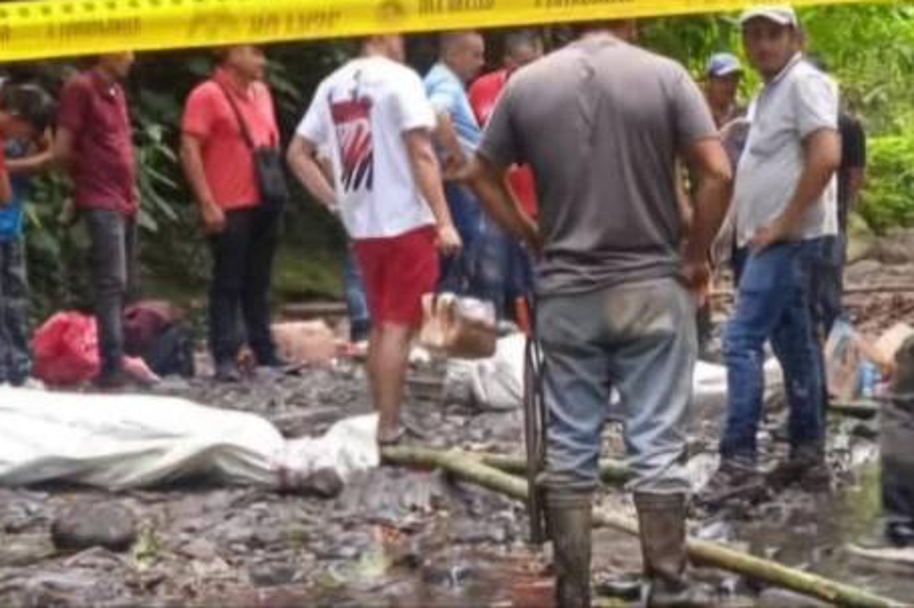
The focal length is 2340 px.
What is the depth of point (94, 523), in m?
7.40
